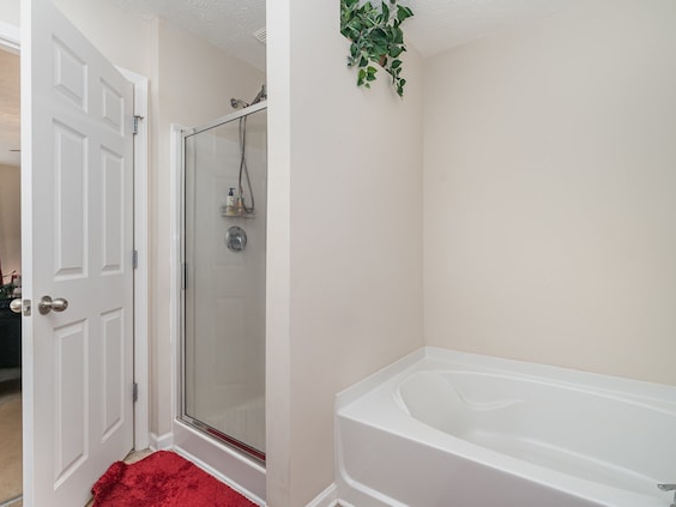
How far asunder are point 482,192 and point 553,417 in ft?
4.17

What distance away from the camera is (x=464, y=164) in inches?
86.4

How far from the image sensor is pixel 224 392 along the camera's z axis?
74.6 inches

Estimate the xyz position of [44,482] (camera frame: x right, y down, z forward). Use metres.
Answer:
(-1.07, 0.83, 1.21)

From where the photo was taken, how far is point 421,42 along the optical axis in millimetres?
2143

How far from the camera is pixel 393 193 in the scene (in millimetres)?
1968

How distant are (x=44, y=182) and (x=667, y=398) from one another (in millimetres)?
2795

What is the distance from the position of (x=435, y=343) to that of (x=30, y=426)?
2064 mm

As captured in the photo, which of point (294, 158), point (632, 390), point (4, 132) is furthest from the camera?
point (4, 132)

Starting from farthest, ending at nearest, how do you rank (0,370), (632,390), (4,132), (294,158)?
(4,132)
(0,370)
(632,390)
(294,158)

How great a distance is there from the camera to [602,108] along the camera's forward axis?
1802mm

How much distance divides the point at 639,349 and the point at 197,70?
111 inches

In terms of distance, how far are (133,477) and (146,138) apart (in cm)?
171

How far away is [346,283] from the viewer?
1.59 metres

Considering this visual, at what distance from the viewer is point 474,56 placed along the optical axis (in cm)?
214

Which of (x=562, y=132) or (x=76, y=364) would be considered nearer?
(x=76, y=364)

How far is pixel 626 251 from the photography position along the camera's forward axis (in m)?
1.76

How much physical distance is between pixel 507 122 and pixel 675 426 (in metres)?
1.65

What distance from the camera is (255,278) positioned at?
1.87 meters

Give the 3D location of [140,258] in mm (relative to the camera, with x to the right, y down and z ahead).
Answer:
(-1073, 26, 1827)

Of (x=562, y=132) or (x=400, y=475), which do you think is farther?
(x=562, y=132)

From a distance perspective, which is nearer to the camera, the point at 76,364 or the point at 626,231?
the point at 76,364

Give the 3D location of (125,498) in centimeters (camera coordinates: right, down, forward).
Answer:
(-94, 107, 147)
